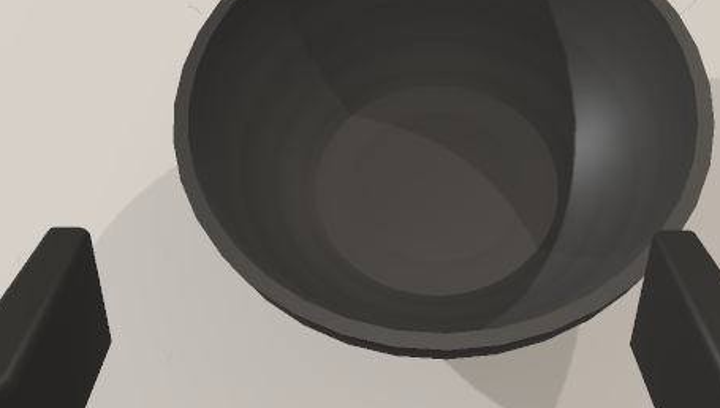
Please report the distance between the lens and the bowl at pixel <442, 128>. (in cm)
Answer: 21.1 cm.
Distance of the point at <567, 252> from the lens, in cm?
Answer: 18.8 cm.
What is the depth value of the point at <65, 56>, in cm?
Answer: 23.6 cm.
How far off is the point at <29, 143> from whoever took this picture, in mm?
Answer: 223 mm.
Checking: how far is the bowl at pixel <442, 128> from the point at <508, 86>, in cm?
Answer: 2.0 cm.
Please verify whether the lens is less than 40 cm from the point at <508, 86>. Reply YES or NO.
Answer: YES.
